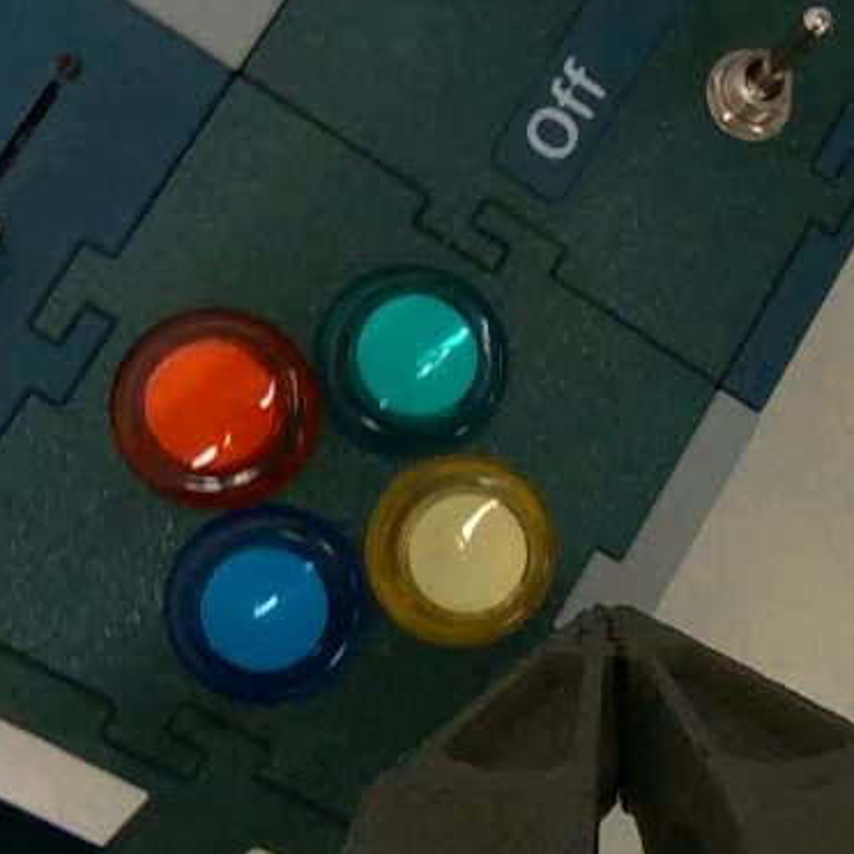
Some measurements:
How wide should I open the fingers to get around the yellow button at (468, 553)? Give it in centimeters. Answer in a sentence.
The real-world width of the yellow button at (468, 553) is close to 3.2 centimeters.

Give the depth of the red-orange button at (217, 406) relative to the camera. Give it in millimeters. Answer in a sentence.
Seen from the camera, the red-orange button at (217, 406) lies at a depth of 157 millimeters.

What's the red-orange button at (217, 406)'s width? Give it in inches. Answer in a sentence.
A gripper closing on the red-orange button at (217, 406) needs an opening of about 1.3 inches.

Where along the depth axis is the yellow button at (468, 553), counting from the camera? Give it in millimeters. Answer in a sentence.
Relative to the camera, the yellow button at (468, 553) sits at a depth of 167 millimeters.

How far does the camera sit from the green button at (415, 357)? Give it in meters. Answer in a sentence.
The green button at (415, 357) sits 0.163 meters from the camera.

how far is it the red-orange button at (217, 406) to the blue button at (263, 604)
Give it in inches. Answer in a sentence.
The straight-line distance between the red-orange button at (217, 406) and the blue button at (263, 604) is 1.3 inches.

